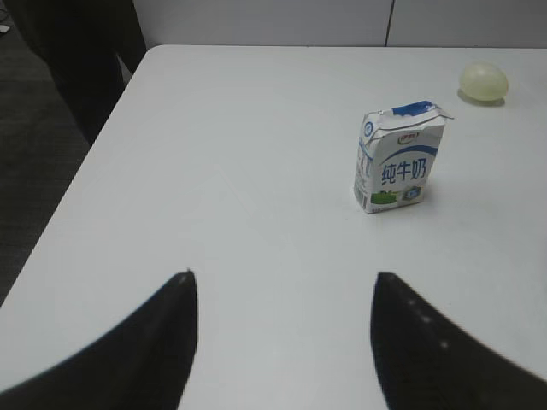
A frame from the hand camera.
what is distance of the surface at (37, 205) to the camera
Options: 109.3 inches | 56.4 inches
56.4 inches
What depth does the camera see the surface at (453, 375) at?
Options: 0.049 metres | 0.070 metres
0.070 metres
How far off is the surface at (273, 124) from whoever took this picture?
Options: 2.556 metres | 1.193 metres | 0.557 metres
0.557 metres
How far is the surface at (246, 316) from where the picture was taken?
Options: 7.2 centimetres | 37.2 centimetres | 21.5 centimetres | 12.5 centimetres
37.2 centimetres
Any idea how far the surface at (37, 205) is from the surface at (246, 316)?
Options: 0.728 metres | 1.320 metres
1.320 metres
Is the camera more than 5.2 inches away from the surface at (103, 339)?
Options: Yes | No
No
